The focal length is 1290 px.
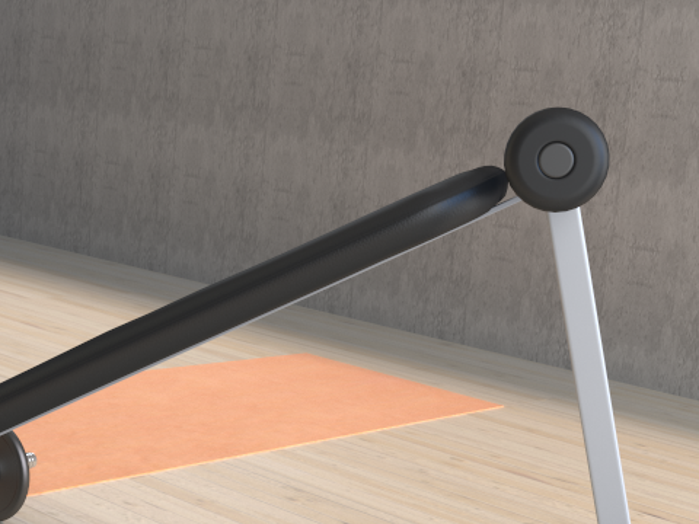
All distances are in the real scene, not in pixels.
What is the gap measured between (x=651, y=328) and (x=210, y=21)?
7.19ft

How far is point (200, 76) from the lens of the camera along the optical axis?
5123 millimetres

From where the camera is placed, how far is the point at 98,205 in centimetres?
556

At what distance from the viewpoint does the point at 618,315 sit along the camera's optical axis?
395cm

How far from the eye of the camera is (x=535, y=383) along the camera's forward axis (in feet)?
12.4

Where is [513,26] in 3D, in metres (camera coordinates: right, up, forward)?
(0.52, 0.75, 4.18)

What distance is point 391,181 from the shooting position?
4516 mm

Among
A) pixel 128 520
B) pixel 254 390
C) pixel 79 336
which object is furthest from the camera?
pixel 79 336

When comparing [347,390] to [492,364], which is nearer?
[347,390]

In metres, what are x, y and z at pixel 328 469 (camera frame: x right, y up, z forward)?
(-0.04, -0.43, 2.65)

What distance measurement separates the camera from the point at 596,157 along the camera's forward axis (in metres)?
1.01

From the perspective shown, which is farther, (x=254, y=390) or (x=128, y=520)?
(x=254, y=390)

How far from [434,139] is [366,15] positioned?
1.75 feet

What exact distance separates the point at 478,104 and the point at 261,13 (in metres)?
1.06

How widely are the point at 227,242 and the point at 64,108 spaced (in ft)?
3.81

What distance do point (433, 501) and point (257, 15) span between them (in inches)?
112

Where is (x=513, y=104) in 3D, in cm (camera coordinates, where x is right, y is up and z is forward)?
(52, 50, 419)

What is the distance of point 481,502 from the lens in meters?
2.52

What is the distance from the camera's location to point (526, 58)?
415 cm

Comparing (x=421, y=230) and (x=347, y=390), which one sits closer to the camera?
(x=421, y=230)

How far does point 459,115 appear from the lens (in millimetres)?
4325

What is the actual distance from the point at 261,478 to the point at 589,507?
66 cm

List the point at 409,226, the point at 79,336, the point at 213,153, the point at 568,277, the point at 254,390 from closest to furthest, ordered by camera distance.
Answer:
1. the point at 409,226
2. the point at 568,277
3. the point at 254,390
4. the point at 79,336
5. the point at 213,153
